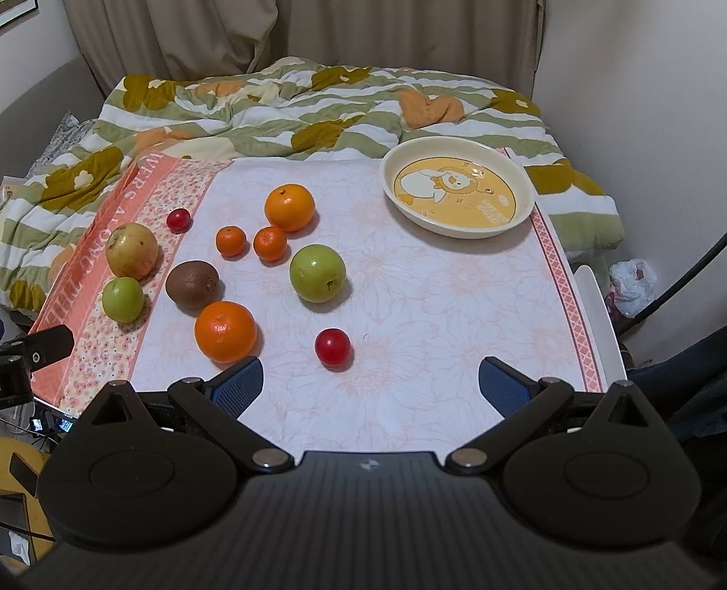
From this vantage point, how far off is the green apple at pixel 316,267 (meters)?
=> Somewhere near 0.303 meters.
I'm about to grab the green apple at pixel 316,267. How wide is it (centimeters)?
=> Close to 5.2 centimeters.
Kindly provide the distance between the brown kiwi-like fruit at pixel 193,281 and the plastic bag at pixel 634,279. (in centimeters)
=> About 92.2 centimeters.
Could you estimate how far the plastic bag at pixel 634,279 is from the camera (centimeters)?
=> Looks like 66.5 centimeters.
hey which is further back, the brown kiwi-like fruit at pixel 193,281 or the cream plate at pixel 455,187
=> The cream plate, by depth.
